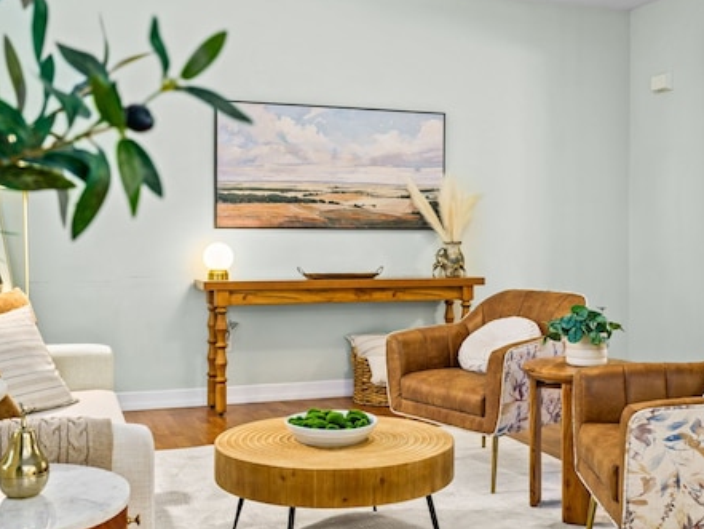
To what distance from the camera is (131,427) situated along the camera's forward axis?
7.37 feet

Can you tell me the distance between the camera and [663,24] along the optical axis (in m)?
6.32

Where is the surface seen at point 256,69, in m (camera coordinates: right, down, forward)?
(-0.62, -1.27, 5.69)

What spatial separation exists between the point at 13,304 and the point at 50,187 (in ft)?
11.6

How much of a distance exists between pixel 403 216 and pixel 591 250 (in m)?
1.60

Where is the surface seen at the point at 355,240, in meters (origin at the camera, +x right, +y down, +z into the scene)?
(0.02, -0.16, 5.96)

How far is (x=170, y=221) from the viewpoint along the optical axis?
5.54 meters

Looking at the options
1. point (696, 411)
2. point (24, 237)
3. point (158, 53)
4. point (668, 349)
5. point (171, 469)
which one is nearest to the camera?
point (158, 53)

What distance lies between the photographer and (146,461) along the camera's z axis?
222 centimetres

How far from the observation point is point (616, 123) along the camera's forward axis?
6674 millimetres

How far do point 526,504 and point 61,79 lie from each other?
11.8ft

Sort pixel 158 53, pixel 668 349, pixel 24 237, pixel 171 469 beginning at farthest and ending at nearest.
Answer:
pixel 668 349
pixel 24 237
pixel 171 469
pixel 158 53

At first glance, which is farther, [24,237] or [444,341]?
[24,237]

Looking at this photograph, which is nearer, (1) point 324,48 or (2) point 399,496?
(2) point 399,496

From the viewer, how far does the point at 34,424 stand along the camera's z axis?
216cm

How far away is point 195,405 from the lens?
563cm

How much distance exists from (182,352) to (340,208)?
140 cm

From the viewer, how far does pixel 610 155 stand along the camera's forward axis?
665 centimetres

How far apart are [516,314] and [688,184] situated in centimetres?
253

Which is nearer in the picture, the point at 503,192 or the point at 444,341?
the point at 444,341

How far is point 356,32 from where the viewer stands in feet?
19.4

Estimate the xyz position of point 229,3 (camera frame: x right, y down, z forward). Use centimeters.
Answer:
(-79, -168, 562)

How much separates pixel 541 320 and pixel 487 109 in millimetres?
2550
